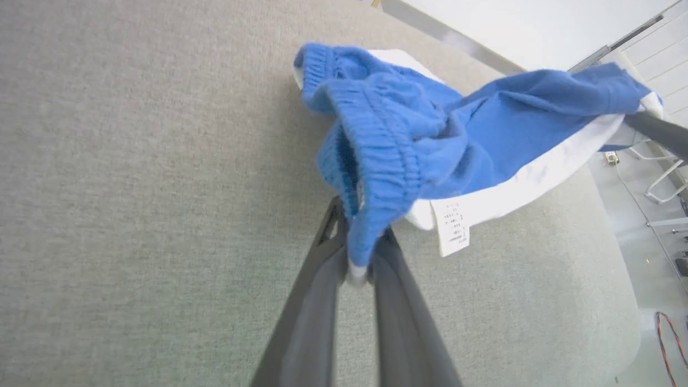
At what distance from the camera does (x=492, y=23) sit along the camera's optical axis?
40.86 inches

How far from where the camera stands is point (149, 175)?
0.143m

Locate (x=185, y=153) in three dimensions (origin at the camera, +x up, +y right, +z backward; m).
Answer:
(0.023, -0.091, -0.154)

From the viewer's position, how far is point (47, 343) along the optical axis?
0.360 ft

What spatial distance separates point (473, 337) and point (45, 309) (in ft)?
0.871

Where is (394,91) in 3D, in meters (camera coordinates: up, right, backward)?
(0.043, 0.021, -0.111)

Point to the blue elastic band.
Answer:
[380, 177]

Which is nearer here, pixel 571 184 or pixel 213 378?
pixel 213 378

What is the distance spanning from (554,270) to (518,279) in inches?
2.91

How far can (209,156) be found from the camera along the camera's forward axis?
160mm

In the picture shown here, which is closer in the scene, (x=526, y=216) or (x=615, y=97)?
(x=615, y=97)

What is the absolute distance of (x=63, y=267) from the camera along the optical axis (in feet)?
0.388

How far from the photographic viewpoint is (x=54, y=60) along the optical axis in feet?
0.449

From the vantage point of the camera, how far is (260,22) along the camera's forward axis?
21.3 cm

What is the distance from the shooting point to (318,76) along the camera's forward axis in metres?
0.139

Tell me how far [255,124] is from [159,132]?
5.5cm

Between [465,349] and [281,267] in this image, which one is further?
[465,349]

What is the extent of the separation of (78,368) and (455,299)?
231mm
